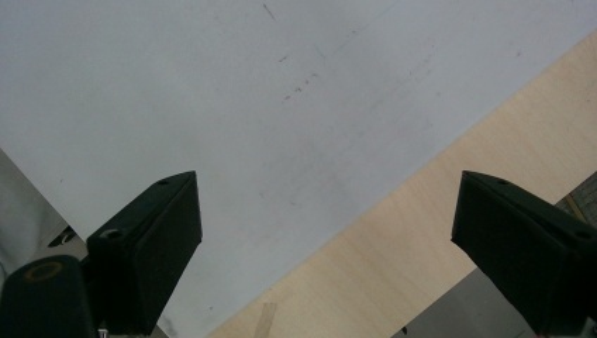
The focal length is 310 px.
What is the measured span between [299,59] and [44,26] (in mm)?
201

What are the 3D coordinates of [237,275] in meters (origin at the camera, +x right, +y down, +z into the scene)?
(-0.051, 0.090, 0.259)

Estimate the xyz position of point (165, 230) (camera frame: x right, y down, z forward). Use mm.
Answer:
(-32, 15, 73)

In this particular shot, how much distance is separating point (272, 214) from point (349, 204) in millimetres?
66

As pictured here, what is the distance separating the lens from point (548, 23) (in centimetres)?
26.0

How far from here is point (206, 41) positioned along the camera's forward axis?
0.806ft

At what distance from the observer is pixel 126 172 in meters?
0.248

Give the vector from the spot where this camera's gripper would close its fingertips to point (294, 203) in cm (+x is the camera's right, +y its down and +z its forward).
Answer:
(-1.1, 2.3, 14.5)

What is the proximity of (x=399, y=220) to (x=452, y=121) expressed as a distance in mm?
99

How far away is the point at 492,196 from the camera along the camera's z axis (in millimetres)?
78

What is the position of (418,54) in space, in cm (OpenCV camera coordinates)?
(10.1, -9.6, 25.6)

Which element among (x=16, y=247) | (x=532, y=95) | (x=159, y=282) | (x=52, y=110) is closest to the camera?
(x=159, y=282)

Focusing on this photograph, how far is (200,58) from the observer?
24.6cm

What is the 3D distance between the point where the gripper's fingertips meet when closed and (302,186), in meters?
0.145

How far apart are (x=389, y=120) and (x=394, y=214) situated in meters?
0.088

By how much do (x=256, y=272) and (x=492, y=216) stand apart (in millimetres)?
213

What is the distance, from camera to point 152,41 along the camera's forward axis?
243 millimetres

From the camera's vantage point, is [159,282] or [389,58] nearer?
[159,282]

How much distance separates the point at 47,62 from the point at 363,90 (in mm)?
254

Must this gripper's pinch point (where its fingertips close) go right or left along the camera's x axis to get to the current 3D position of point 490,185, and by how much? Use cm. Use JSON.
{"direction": "right", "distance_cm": 4.3}

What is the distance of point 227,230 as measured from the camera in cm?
25.6

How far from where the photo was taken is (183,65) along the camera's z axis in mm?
246

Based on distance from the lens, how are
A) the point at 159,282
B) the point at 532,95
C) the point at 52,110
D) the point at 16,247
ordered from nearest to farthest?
the point at 159,282
the point at 52,110
the point at 532,95
the point at 16,247

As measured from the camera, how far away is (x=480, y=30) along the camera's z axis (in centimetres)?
25.8

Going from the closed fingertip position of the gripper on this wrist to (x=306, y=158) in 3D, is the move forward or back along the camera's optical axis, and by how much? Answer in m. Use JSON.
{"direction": "forward", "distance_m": 0.143}

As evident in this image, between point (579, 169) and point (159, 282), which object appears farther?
point (579, 169)
